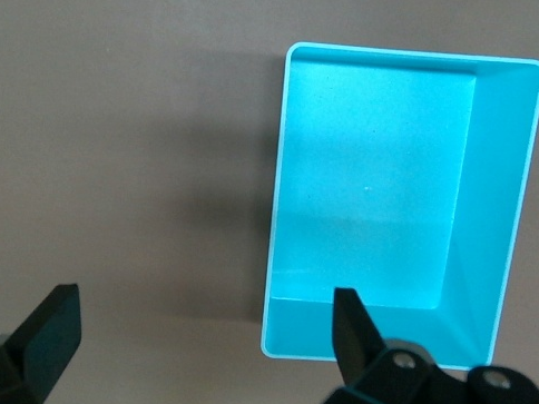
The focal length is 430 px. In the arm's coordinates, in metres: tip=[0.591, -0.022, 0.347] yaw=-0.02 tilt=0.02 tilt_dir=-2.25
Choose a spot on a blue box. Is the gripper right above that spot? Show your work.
Blue box: at (405, 146)
Where the gripper would land: (231, 152)
Offset right in the picture ≈ 0.205 m
Offset up in the picture ≈ 0.005 m
Picture right, in the arm's axes = (cos(yaw), sin(yaw)) = (cos(-0.02), sin(-0.02)) = (1.000, -0.020)
Picture up, in the arm's axes = (-sin(yaw), cos(yaw)) = (0.020, 1.000)
Move = offset right × picture right + offset up × picture up = 0.205 × (1.000, -0.020) + 0.005 × (0.020, 1.000) = (0.205, 0.001) m
Goal = tip + move = (0.591, -0.022) + (0.205, 0.001) = (0.796, -0.021) m
Distance to move = √(0.205² + 0.001²) = 0.205 m
Lined up (within 0.02 m)? 0.205 ≥ 0.02, so no
